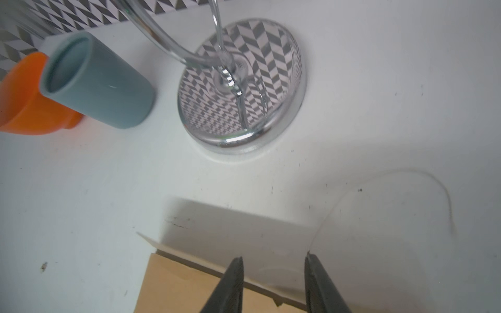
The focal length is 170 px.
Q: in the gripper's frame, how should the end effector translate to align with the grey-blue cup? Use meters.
0.178m to the left / 0.078m up

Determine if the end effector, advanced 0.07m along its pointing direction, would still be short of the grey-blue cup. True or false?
true

